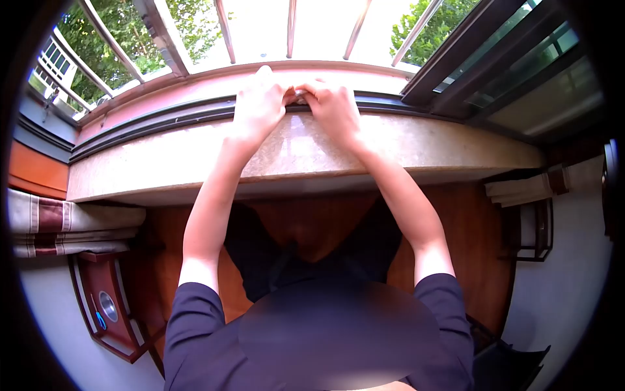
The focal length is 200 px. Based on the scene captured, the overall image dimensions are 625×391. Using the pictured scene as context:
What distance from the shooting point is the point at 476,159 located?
421 mm

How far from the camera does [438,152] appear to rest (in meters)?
0.403

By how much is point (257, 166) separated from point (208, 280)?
0.220 m

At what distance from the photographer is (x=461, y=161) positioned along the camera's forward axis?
414 millimetres

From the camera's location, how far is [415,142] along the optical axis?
0.397 meters

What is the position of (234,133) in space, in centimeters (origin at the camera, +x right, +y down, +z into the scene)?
(-11.6, -8.6, 27.0)

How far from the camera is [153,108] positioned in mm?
352

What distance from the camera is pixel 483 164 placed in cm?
42.5

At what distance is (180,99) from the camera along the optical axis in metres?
0.354

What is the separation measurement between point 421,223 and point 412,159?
0.148m

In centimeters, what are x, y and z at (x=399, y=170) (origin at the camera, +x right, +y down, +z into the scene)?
(15.2, -3.7, 33.0)

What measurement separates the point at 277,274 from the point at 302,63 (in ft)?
1.870

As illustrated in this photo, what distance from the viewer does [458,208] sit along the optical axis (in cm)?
97.1

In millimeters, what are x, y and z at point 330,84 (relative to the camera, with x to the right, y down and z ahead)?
(29, -177, 296)

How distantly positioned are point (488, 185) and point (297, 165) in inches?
50.89

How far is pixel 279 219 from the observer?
97.9 centimetres

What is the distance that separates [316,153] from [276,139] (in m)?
0.078
